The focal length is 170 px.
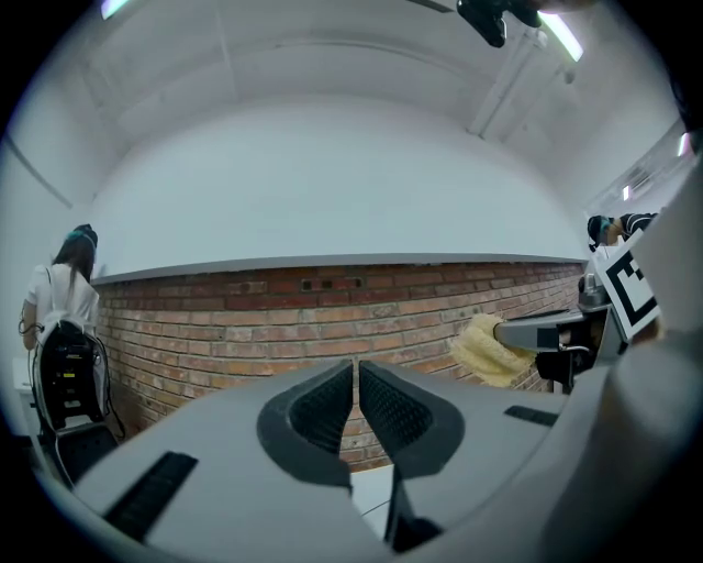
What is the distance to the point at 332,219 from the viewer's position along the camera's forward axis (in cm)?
53.2

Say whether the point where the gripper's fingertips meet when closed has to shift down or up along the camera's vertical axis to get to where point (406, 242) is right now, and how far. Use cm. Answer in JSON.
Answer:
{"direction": "up", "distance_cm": 18.2}

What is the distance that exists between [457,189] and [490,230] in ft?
0.84

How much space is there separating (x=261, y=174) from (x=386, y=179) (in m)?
0.52

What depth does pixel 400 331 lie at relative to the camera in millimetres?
584

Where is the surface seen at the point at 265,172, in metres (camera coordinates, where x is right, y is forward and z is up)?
(-0.364, 0.573, 0.451)

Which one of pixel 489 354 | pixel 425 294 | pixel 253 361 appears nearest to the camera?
pixel 489 354

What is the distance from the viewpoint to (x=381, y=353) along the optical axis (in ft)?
1.81

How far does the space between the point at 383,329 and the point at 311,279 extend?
322mm

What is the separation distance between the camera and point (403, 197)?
60.7 centimetres

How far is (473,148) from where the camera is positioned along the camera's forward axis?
3.028 ft

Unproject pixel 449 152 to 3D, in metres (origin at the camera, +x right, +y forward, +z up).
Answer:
(0.617, 0.811, 0.814)

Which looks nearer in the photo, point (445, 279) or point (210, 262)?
point (210, 262)

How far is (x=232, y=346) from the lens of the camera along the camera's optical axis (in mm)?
493

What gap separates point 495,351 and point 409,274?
526 mm

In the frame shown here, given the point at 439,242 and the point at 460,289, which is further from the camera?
the point at 460,289

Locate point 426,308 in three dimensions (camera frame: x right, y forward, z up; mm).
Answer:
(296, 624, -113)

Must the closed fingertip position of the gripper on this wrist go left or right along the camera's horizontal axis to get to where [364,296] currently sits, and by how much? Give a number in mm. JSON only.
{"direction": "right", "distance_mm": 35}

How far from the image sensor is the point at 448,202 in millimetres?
639

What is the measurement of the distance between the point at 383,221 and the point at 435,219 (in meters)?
0.23

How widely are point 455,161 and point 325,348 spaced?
3.989 feet

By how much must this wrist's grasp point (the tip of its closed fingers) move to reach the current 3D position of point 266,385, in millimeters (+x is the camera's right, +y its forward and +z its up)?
(-50, -42, 2)

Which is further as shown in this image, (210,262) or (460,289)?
(460,289)

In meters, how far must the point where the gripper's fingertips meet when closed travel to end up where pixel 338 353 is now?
0.47

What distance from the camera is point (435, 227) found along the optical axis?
0.58 meters

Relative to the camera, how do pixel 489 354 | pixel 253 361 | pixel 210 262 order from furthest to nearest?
pixel 253 361 → pixel 210 262 → pixel 489 354

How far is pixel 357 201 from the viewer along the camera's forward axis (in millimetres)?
569
